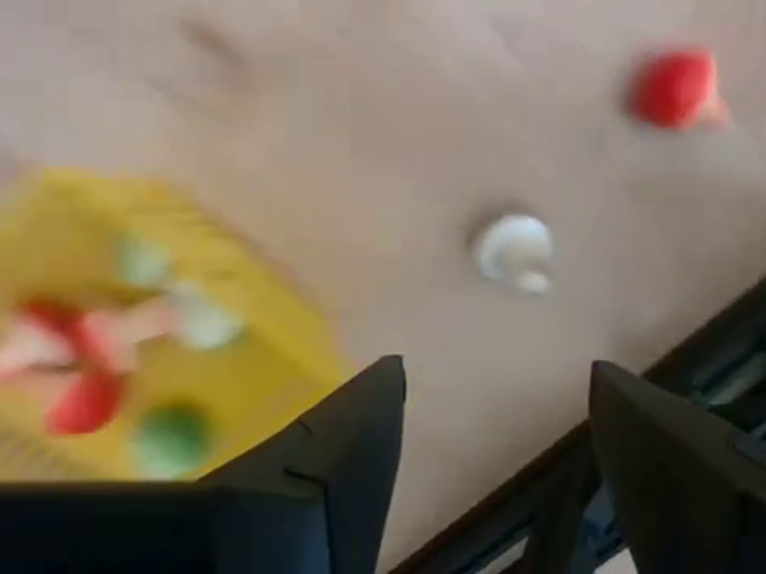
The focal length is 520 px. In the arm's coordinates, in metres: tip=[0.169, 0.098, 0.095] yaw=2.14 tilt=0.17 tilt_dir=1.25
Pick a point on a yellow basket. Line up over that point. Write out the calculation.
Yellow basket: pixel (42, 254)
Spot straight below the gripper: (455, 213)
Offset right in the image ≈ -0.152 m
Offset up in the image ≈ -0.009 m
Image right, in the arm's axes = (cos(yaw), sin(yaw)) = (cos(2.14), sin(2.14)) = (-0.539, 0.842)
Image up, in the arm's axes = (-sin(yaw), cos(yaw)) = (-0.842, -0.539)
Move = offset right × image right + offset up × image up = -0.152 × (-0.539, 0.842) + (-0.009) × (-0.842, -0.539) = (0.090, -0.123) m
Target = tip + move = (0.169, 0.098) + (0.090, -0.123) = (0.259, -0.025) m
Length of the move = √(0.090² + (-0.123)²) = 0.152 m
Lined up already (within 0.02 m)? 0.152 ≥ 0.02, so no
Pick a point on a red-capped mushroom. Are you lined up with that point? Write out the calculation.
Red-capped mushroom: pixel (677, 101)
Spot straight below the gripper: (455, 213)
Offset right in the image ≈ 0.072 m
Offset up in the image ≈ 0.043 m
Image right, in the arm's axes = (cos(yaw), sin(yaw)) = (cos(2.14), sin(2.14)) = (-0.539, 0.842)
Image up, in the arm's axes = (-sin(yaw), cos(yaw)) = (-0.842, -0.539)
Move = offset right × image right + offset up × image up = 0.072 × (-0.539, 0.842) + 0.043 × (-0.842, -0.539) = (-0.075, 0.037) m
Target = tip + move = (0.169, 0.098) + (-0.075, 0.037) = (0.094, 0.135) m
Length of the move = √((-0.075)² + 0.037²) = 0.084 m
Lined up (within 0.02 m)? 0.084 ≥ 0.02, so no
